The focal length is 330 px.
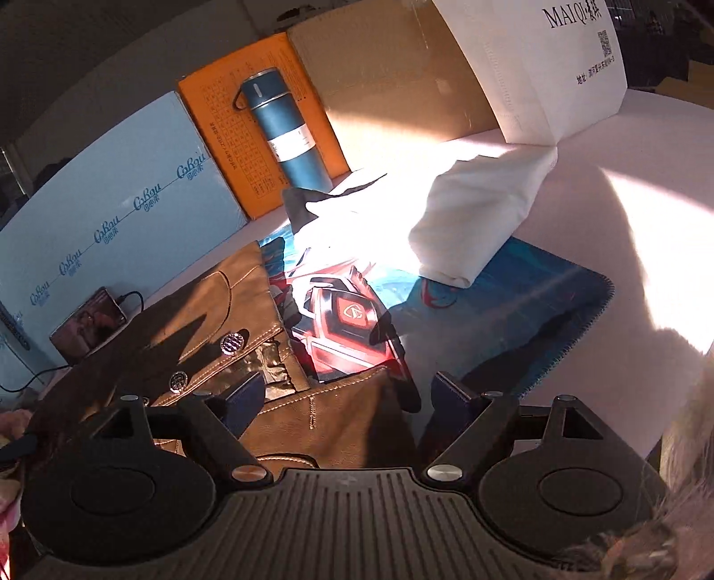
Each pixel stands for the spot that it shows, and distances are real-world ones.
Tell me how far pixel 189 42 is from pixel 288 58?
12.437 feet

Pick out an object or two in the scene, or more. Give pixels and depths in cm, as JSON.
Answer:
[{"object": "folded white garment", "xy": [482, 214], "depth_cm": 23.9}, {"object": "white bag", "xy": [549, 63], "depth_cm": 26.9}, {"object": "blue flask", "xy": [286, 134], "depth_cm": 44.3}, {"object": "orange box", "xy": [214, 147], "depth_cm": 47.6}]

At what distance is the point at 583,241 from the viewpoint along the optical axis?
20.4 cm

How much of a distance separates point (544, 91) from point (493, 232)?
0.802 ft

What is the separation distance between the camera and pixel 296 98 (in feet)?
1.54

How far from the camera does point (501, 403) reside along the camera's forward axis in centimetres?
8.3

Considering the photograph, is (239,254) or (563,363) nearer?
(563,363)

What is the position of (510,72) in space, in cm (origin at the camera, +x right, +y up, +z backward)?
(20.6, 27.8, -30.3)

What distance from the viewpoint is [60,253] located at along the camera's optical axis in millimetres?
390

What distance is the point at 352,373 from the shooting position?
20.7 cm

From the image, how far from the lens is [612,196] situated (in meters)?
0.23

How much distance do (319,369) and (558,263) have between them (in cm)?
18.5

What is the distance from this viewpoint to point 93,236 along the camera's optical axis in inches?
16.41

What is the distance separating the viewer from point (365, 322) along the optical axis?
240 millimetres

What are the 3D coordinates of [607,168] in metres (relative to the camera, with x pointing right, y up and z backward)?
(0.289, 0.141, -0.259)

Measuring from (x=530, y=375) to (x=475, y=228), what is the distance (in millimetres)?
123

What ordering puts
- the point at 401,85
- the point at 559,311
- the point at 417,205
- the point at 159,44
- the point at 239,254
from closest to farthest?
the point at 559,311 < the point at 417,205 < the point at 239,254 < the point at 401,85 < the point at 159,44

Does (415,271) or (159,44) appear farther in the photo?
(159,44)
